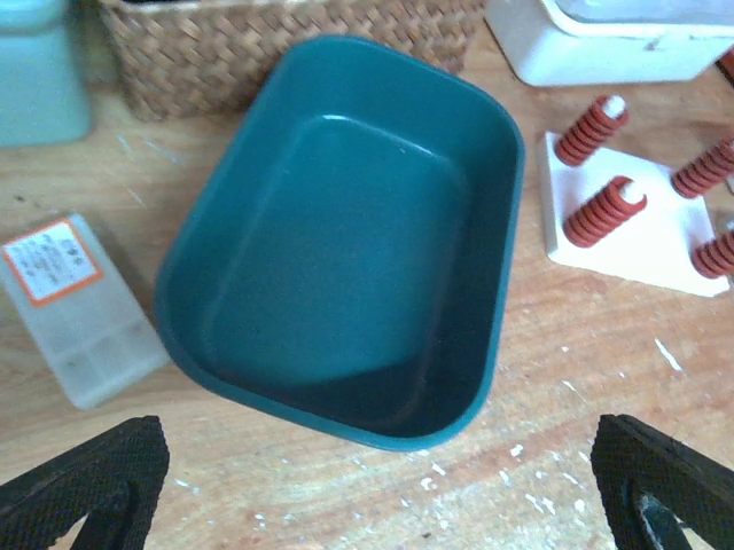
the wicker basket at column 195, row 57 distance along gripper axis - 224 mm.
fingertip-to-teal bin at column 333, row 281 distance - 195 mm.
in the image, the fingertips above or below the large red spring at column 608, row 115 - Below.
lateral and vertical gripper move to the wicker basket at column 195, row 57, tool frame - 111 mm to the left; 77 mm up.
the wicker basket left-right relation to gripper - Left.
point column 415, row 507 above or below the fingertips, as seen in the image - Below.
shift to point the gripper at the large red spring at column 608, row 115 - 171 mm to the right; 40 mm up.
